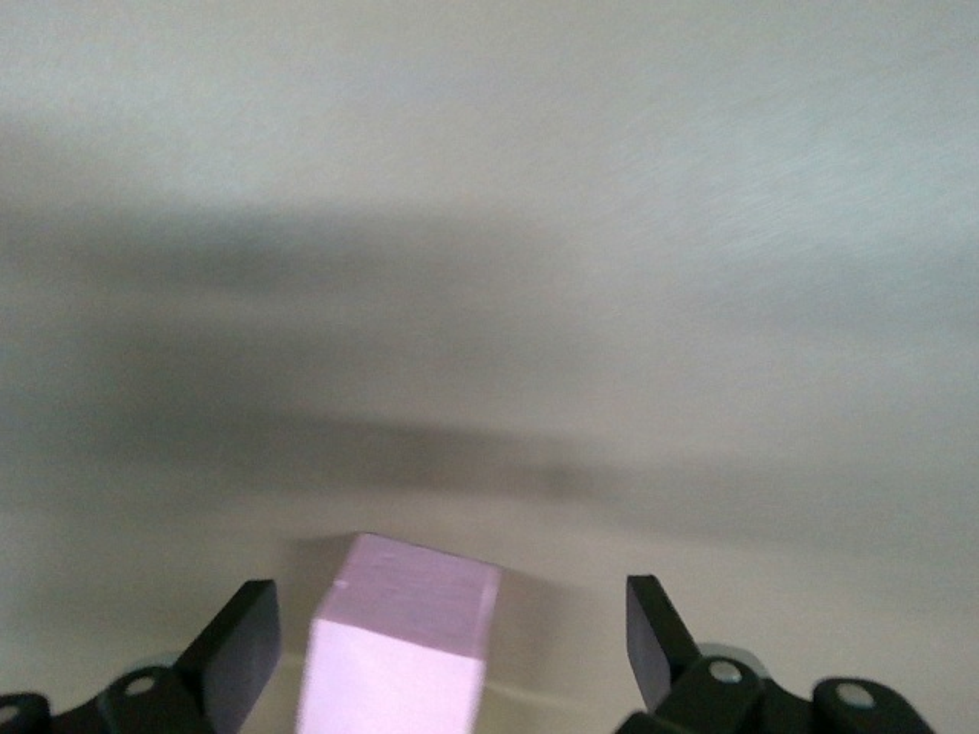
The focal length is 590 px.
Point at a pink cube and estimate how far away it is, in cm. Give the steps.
Location: (395, 656)
Edge pixels: (310, 629), (484, 657)
Size in pixels = √((484 − 310)² + (657 − 629)²) = 176 px
True size ≈ 6.2 cm
Depth = focal length × true size ÷ size in pixels = 590 × 6.2 ÷ 176 = 20.8 cm
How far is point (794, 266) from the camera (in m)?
0.218
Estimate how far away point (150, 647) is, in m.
0.293
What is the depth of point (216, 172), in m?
0.229
